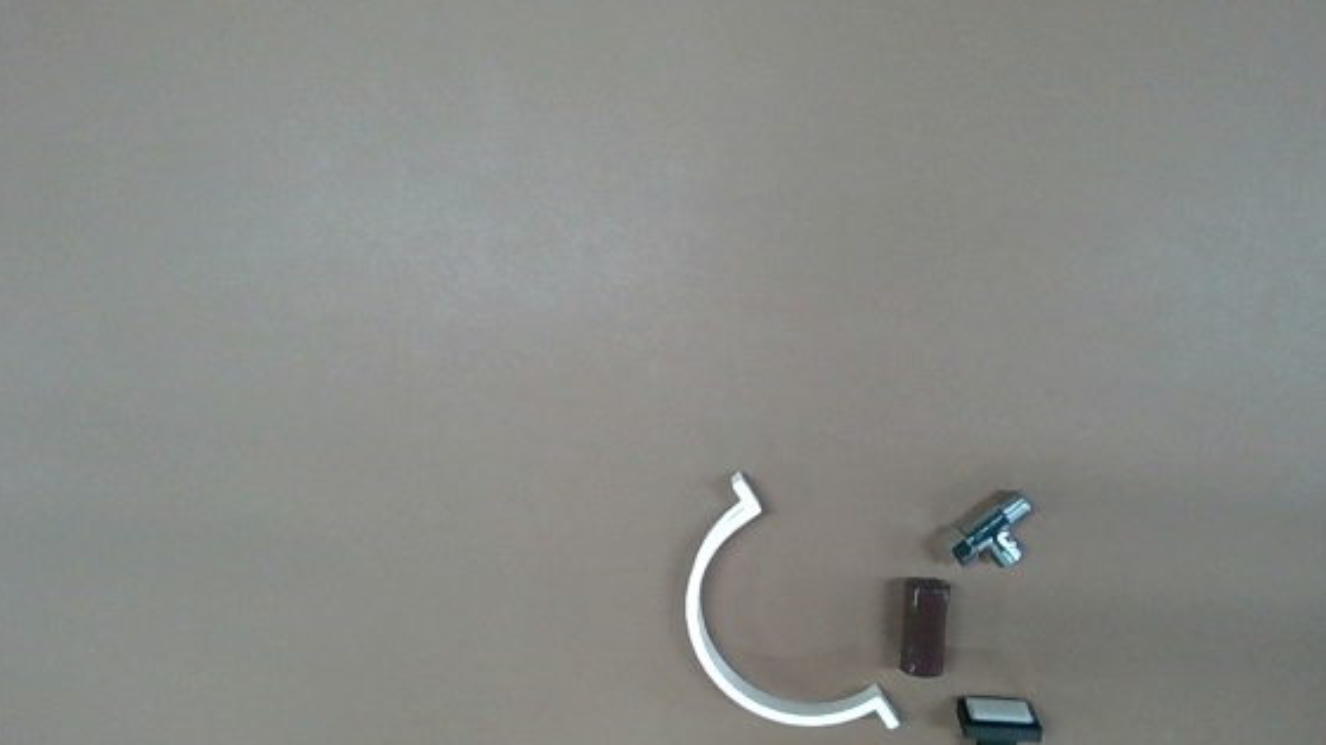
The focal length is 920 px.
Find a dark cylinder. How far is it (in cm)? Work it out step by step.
Position in the image: (927, 594)
Endpoints: (922, 675), (927, 578)
Size in the image = √((927 − 922)² + (675 − 578)²) = 97 px
True size ≈ 6.5 cm
Distance = focal length × true size / size in the image = 920 × 6.5 / 97 = 61.6 cm
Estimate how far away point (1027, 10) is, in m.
0.56
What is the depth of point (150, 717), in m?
0.68
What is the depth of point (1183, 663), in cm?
61.6
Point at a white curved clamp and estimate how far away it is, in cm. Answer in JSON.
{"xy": [871, 701], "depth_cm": 61.8}
